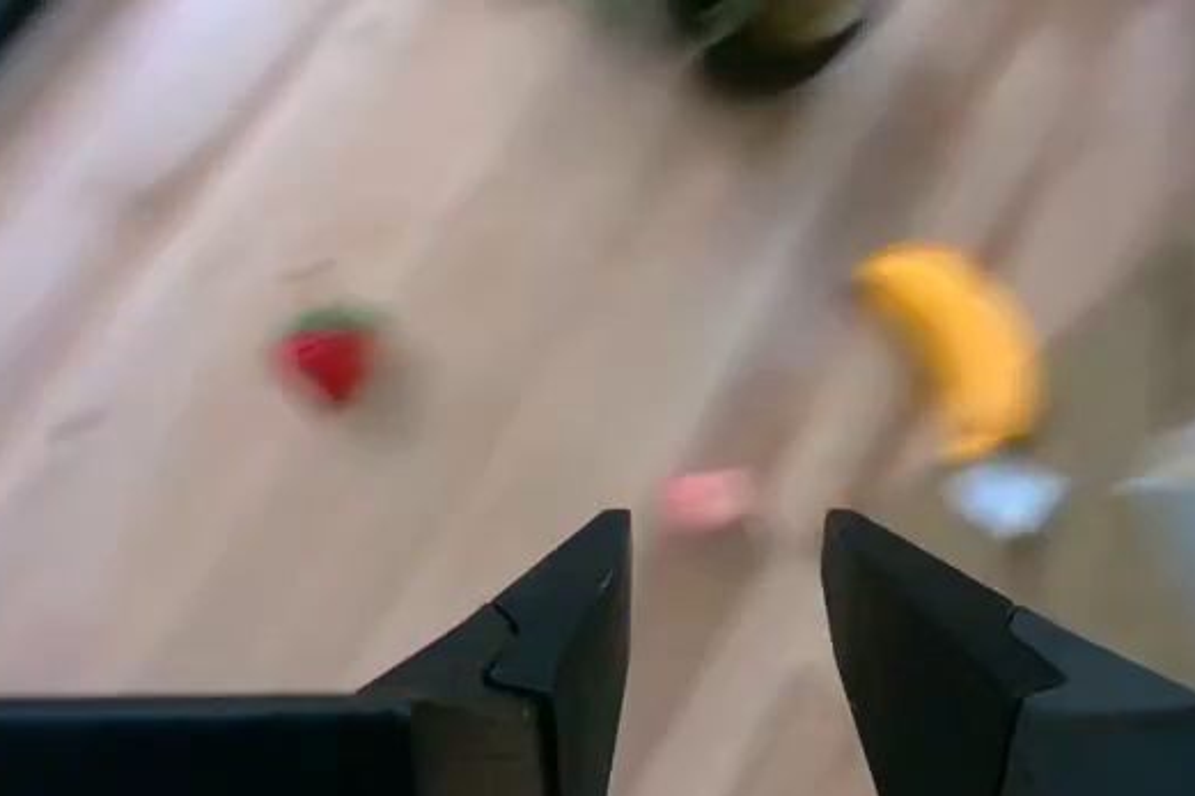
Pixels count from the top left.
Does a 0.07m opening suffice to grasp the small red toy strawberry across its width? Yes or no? yes
